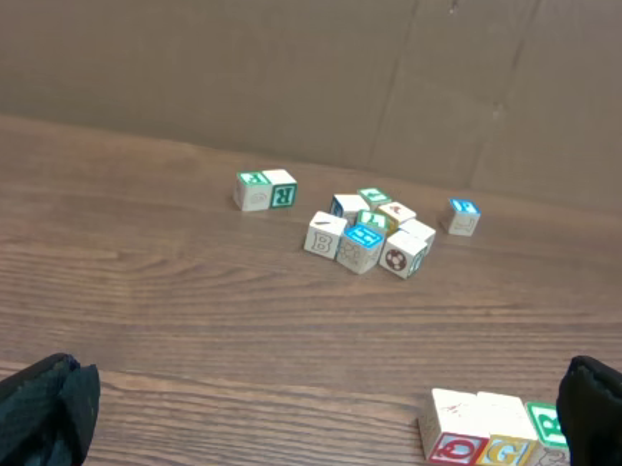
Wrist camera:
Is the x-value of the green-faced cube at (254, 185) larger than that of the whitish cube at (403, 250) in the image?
no
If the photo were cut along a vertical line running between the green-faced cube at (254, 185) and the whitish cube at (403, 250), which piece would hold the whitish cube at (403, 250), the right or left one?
right
